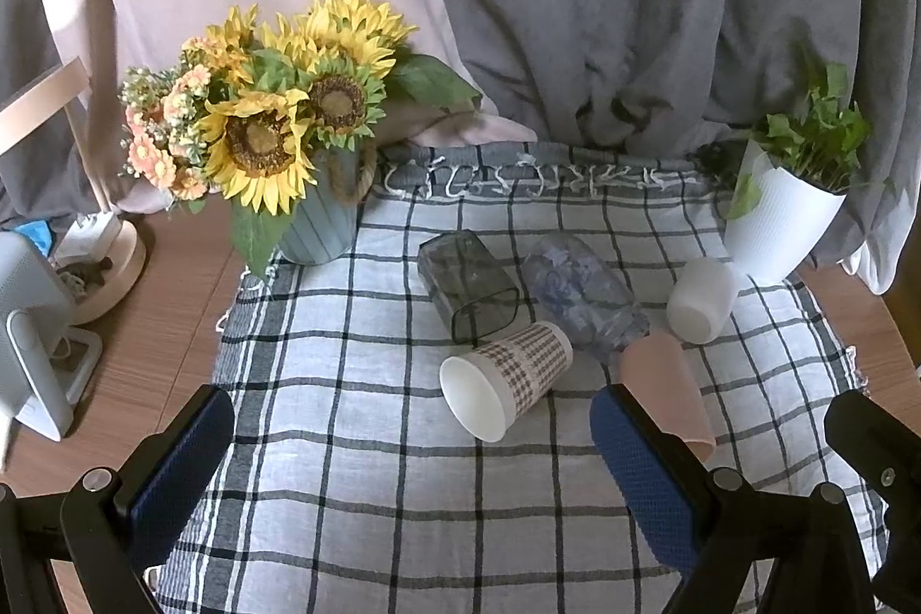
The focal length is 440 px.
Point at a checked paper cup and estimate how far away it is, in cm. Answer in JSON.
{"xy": [505, 375], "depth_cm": 29.3}
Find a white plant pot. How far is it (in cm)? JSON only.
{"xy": [777, 223], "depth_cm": 34.5}
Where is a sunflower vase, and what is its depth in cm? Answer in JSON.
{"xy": [317, 223], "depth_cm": 43.0}
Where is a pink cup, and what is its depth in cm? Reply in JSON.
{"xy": [664, 378], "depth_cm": 28.2}
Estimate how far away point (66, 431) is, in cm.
32.6
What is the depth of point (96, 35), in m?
0.423
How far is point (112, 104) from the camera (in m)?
0.508
